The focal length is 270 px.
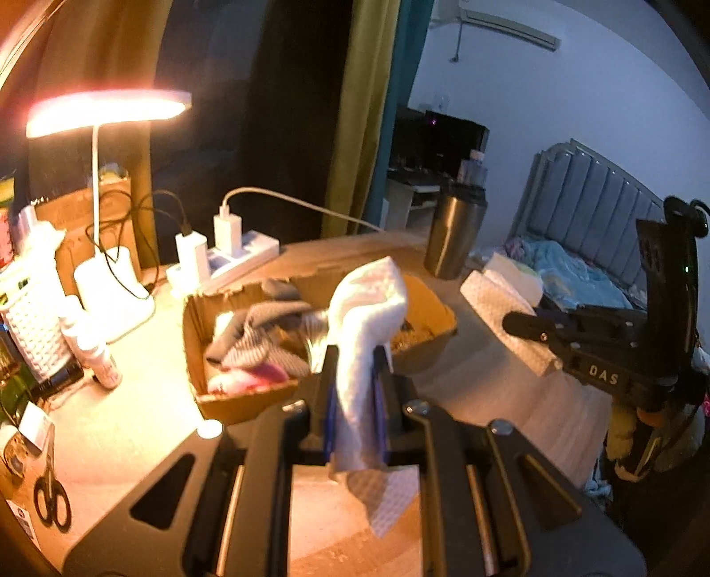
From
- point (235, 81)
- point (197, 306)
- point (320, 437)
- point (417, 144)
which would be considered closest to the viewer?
point (320, 437)

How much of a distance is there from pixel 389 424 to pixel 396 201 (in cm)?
125.8

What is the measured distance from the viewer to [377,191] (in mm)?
1088

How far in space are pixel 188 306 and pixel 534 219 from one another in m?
2.205

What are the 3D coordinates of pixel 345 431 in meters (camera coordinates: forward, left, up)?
(0.088, 0.003, -0.052)

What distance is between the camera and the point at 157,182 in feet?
1.904

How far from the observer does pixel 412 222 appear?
133.3 cm

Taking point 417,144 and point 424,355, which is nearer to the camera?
point 424,355

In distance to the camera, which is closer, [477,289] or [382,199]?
[477,289]

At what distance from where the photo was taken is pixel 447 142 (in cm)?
155.6

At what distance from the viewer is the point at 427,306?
1.038ft

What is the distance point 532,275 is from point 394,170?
110.7 cm

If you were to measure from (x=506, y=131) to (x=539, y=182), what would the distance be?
455 millimetres

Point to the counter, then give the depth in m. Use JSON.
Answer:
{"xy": [488, 391], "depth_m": 0.281}

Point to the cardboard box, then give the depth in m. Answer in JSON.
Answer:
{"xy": [249, 400], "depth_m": 0.174}

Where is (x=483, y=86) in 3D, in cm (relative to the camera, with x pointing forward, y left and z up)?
(145.6, -98.7, 150.8)

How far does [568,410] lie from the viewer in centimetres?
25.4

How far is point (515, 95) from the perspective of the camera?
4.527 feet

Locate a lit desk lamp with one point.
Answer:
(107, 111)

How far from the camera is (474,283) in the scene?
20.3 cm

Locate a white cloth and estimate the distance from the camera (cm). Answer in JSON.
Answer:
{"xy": [368, 311], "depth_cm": 12.4}
